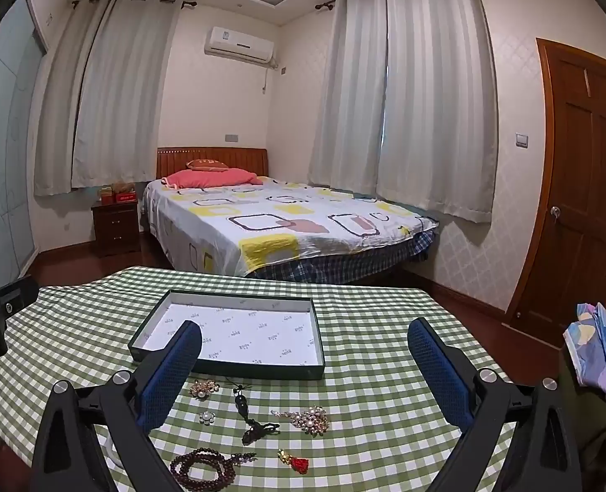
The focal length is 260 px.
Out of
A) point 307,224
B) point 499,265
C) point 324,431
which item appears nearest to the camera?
point 324,431

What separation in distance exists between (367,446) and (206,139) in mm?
2930

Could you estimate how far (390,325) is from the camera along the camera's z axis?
0.519 meters

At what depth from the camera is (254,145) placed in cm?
294.2

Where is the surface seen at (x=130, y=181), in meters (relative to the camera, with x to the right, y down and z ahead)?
(-1.649, -0.625, 1.991)

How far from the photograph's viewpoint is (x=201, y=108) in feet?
7.706

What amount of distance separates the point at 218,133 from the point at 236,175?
72.0 cm

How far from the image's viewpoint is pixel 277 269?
83.3 cm

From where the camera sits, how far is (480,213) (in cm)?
132.6

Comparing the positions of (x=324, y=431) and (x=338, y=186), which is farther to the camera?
(x=338, y=186)

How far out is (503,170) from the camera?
1.202m

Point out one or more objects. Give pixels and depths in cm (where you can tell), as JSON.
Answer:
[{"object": "wooden door", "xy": [585, 181]}, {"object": "open shallow box", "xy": [260, 371], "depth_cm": 34.7}, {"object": "dark bead bracelet", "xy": [204, 470]}, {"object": "large pearl brooch", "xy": [310, 421], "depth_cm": 27.7}, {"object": "gold brooch", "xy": [205, 388], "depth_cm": 31.2}, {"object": "black pendant", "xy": [241, 404], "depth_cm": 29.2}]

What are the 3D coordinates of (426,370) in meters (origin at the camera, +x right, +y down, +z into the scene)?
(0.051, 0.051, 0.087)

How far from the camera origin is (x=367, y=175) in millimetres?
1928

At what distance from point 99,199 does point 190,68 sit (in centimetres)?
165.7

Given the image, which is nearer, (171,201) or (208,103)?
(171,201)

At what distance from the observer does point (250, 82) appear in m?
2.593

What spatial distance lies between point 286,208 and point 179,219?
563 millimetres
